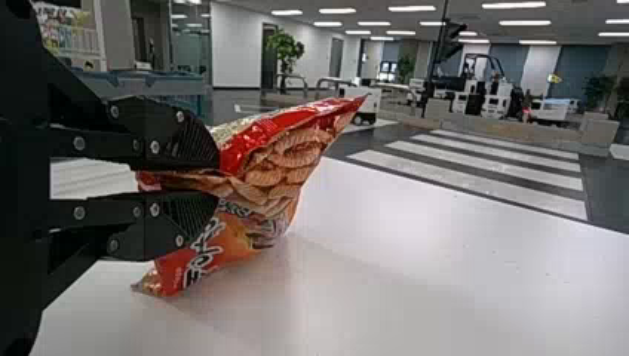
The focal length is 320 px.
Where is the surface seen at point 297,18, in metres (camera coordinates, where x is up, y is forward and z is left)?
(4.794, 9.720, 0.670)

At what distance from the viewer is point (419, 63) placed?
1056.9 cm

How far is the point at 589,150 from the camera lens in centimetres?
518.7

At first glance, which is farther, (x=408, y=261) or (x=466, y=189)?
(x=466, y=189)

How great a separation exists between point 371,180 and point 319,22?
10.414 m

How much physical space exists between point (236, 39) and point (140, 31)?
2.637 metres

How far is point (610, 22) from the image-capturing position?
7537 mm

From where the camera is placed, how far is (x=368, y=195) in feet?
1.791

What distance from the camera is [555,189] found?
319.1 cm

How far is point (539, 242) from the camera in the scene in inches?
16.77

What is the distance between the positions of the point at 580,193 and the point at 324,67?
27.853ft

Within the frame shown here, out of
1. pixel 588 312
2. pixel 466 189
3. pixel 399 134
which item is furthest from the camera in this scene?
pixel 399 134

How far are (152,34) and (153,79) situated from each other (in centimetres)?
1024.2

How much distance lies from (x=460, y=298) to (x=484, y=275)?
0.197 feet

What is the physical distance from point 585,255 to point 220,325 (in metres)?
0.442

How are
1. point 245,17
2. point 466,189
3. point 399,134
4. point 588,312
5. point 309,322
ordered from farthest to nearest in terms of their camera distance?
point 245,17
point 399,134
point 466,189
point 588,312
point 309,322

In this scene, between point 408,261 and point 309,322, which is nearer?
point 309,322

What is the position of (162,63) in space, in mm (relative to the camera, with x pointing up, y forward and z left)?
(3293, 9268, 4547)

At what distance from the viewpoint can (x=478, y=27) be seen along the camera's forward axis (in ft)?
31.704

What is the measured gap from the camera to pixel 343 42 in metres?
10.198

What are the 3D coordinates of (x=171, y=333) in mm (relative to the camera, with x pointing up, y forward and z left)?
(-121, 247, 114)

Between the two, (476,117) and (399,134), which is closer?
(399,134)

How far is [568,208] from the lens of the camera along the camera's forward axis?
271.0cm
